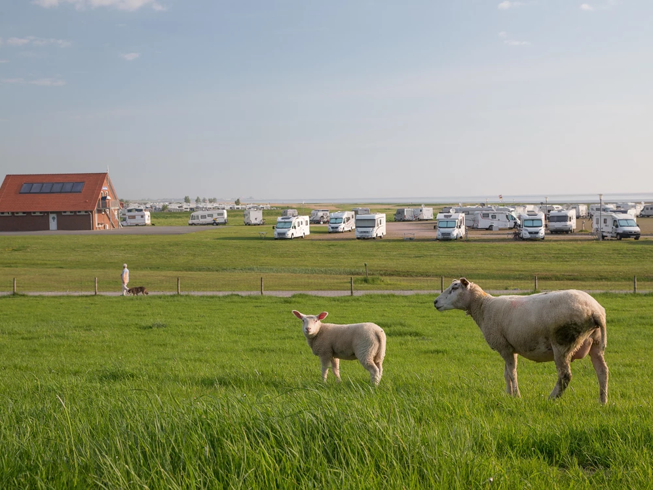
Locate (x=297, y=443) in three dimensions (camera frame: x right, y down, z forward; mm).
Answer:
(-203, 1366, 4015)

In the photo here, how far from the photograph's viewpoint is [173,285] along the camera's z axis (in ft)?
105

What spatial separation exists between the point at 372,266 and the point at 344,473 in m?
35.9

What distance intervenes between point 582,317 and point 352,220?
226 ft

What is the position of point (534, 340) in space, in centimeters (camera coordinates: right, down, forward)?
(279, 128, 779)

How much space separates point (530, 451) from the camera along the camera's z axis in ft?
15.1

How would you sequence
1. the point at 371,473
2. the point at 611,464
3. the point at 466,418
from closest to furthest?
1. the point at 371,473
2. the point at 611,464
3. the point at 466,418

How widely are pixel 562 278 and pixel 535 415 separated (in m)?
28.9

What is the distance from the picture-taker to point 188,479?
3.60 metres

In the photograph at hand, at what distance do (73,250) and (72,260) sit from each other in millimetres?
6124

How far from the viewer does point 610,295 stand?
79.3 feet

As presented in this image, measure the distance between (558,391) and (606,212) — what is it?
55.5 metres

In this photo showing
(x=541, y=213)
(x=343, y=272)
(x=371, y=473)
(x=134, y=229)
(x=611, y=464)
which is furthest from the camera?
(x=134, y=229)

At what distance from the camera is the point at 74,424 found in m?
4.49

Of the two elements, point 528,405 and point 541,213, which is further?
point 541,213

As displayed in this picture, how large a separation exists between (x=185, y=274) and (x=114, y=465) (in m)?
35.5

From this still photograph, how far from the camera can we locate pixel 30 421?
4698 millimetres

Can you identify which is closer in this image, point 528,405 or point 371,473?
point 371,473

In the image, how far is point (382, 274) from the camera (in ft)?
118

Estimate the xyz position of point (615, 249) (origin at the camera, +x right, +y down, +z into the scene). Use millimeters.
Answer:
(22404, 333, 44681)

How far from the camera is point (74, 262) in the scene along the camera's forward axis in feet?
147

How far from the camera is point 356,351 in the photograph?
9.21 metres
